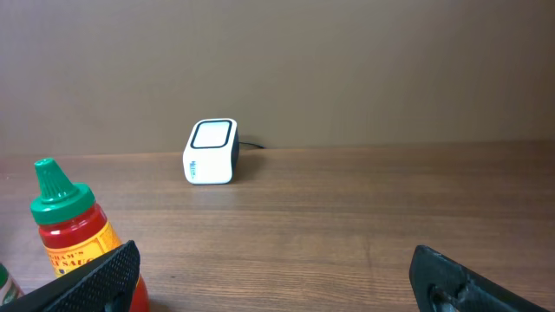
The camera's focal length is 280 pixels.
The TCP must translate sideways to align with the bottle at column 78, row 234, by 14.9cm left.
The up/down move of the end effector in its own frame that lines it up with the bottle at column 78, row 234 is 7.1cm down.
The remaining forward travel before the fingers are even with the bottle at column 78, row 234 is 9.3cm.
